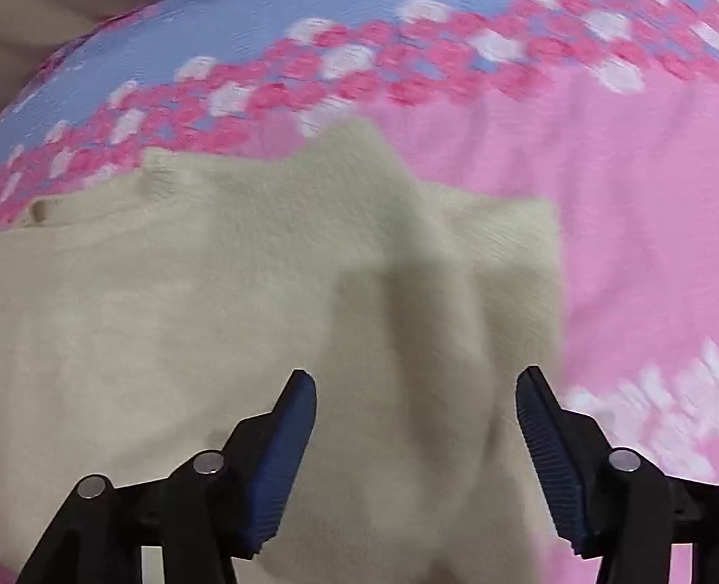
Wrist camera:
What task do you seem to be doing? Handling or folding cloth
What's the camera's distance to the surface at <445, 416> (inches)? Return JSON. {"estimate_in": 6.0}
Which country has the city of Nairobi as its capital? Kenya
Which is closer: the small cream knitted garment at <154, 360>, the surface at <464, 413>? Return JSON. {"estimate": "surface at <464, 413>"}
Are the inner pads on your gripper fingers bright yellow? No, the inner pads are dark blue.
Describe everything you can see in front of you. A piece of cream fabric with a raised fold lies on a brightly coloured cloth. The cloth beneath has pink and blue areas with a floral-looking pattern. Two dark gripper fingers reach in from the bottom of the view.
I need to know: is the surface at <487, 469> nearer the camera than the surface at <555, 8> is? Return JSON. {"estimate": true}
